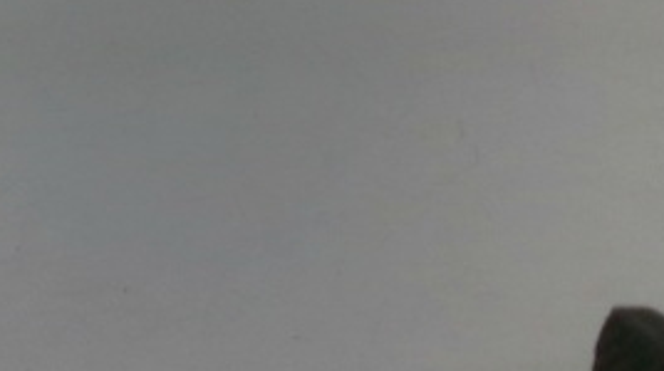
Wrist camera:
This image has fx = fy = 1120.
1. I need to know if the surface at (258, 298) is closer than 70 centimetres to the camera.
Yes
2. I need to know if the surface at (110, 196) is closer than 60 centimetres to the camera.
Yes
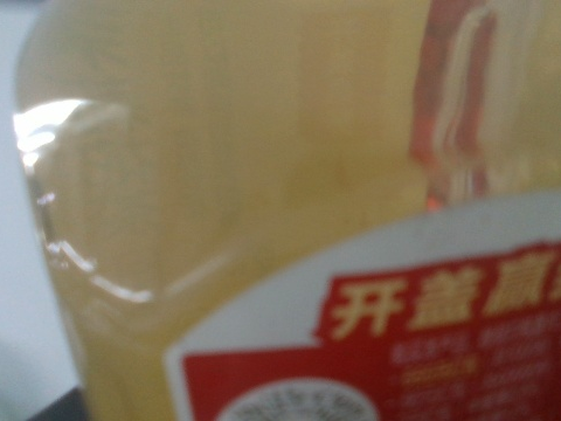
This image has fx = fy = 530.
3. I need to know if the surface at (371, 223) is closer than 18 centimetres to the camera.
No
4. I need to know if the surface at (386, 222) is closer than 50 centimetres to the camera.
Yes
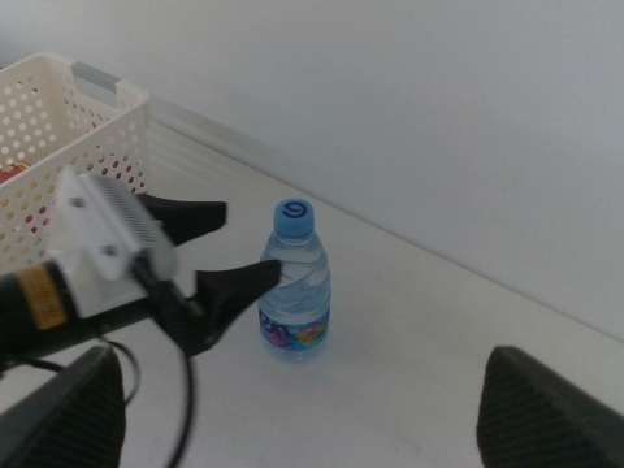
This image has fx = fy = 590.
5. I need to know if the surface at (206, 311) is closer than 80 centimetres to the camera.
Yes
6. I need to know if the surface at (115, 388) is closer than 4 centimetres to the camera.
No
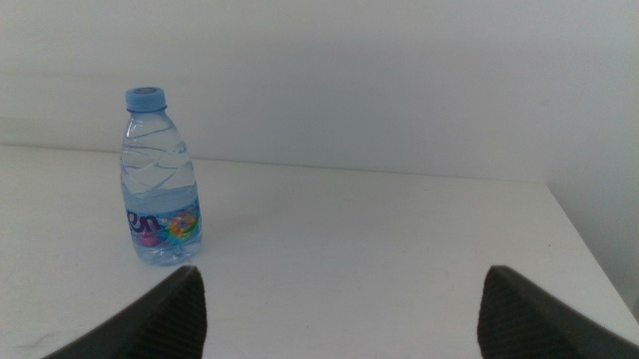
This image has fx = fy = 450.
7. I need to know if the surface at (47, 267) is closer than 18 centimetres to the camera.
No
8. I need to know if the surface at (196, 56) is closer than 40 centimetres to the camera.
No
